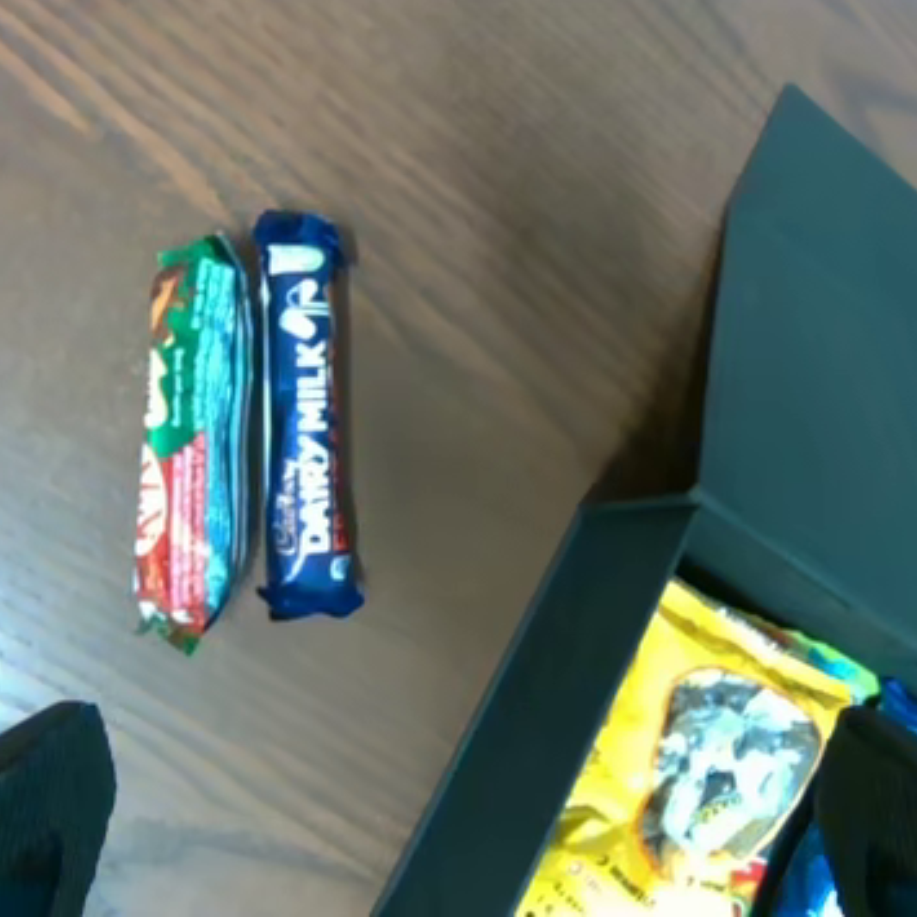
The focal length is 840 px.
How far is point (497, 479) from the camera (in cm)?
34.2
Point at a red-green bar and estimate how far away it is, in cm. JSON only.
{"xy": [187, 440], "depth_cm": 27.5}
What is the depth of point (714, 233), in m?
0.39
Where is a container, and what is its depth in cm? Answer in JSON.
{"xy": [866, 430], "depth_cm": 35.3}
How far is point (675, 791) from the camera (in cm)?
28.5
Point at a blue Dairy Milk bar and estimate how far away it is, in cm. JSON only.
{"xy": [303, 412], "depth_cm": 29.1}
